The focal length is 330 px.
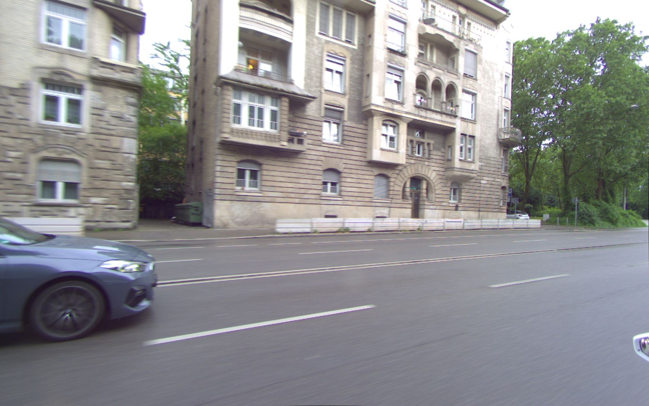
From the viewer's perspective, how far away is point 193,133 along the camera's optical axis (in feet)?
82.2

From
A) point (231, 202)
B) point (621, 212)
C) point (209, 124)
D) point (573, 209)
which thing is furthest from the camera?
point (621, 212)

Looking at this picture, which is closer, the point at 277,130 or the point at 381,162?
the point at 277,130

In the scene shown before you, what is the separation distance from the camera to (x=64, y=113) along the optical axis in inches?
599

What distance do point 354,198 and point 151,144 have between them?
19049 millimetres

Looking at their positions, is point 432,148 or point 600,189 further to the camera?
point 600,189

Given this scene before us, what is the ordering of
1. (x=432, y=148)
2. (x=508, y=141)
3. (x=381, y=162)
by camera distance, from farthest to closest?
(x=508, y=141) > (x=432, y=148) > (x=381, y=162)

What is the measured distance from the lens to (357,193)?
2311 cm

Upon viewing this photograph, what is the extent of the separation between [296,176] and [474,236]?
35.1 ft

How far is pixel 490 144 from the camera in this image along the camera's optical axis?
101ft

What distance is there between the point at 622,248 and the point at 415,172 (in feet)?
47.3

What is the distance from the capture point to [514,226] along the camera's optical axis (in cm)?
2793

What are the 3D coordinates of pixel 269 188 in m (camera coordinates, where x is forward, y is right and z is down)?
(19.88, -3.41, -0.99)

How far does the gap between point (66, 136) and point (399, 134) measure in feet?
63.4

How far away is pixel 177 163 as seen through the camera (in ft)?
112

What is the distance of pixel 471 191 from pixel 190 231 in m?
23.6

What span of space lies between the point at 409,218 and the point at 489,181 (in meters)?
13.2

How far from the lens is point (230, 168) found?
18.7m

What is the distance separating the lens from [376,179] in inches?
960

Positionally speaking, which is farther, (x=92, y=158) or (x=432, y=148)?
(x=432, y=148)

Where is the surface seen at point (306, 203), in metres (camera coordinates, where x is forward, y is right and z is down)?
(21.18, -1.34, -0.11)

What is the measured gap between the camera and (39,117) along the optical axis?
14716 millimetres

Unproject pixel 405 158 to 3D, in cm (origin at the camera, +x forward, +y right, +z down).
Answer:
(2539, 597, -343)
